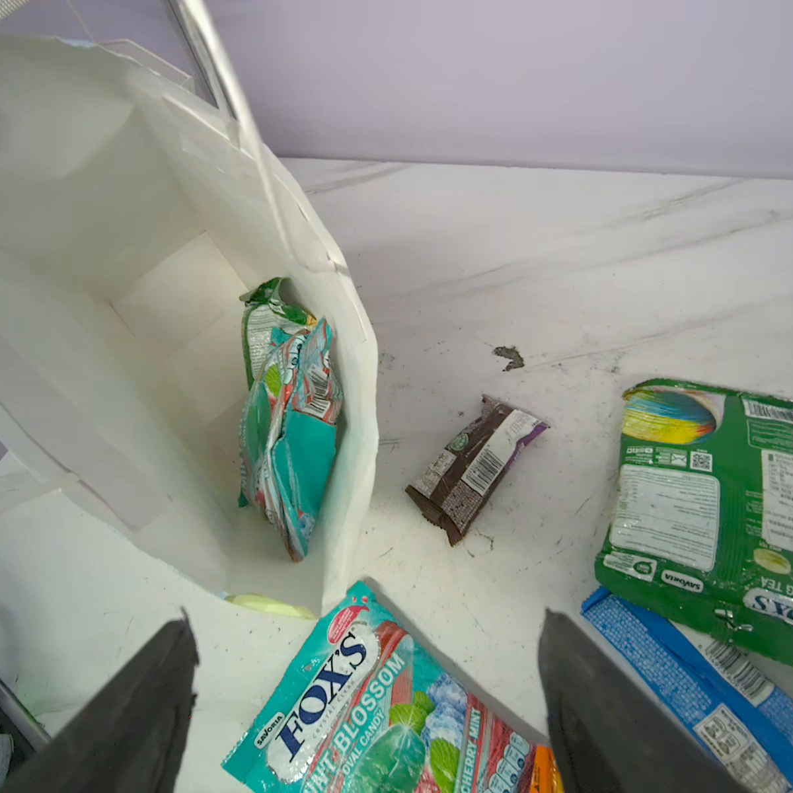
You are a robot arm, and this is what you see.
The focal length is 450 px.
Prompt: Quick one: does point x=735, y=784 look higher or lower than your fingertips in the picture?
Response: lower

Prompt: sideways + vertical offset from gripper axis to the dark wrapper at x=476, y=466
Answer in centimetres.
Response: right 9.6 centimetres, down 12.9 centimetres

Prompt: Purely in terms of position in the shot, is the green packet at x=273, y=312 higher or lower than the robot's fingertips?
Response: higher

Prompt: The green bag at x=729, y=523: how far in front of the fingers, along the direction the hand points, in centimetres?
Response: 14.8 centimetres

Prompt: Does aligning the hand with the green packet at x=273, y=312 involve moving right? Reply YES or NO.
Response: NO

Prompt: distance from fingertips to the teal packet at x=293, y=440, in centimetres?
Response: 16.2 centimetres

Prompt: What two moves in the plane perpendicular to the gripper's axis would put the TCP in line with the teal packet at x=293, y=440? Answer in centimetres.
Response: left 3.5 centimetres, down 5.2 centimetres

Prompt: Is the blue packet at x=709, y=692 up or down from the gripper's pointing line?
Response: down

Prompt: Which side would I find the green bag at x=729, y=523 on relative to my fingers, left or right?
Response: right

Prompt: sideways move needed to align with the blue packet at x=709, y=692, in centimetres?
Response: right 20.1 centimetres

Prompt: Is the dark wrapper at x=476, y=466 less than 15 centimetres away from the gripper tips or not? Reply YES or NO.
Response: NO

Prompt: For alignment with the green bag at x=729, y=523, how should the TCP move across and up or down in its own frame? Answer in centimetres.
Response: right 23.4 centimetres, down 11.2 centimetres

